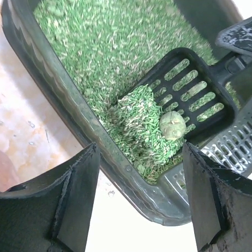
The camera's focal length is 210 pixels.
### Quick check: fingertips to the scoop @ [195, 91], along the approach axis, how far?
0.092 m

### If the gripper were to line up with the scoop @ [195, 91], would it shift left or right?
right

